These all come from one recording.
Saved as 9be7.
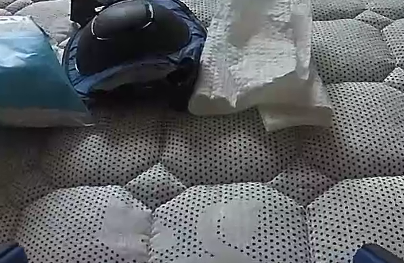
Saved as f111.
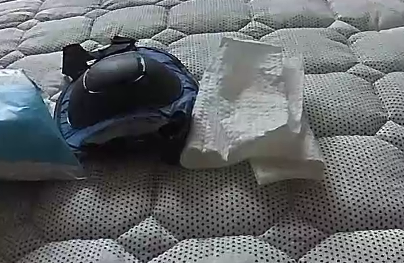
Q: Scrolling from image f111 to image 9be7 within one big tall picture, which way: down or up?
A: down
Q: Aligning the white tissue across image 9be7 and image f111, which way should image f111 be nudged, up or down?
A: up
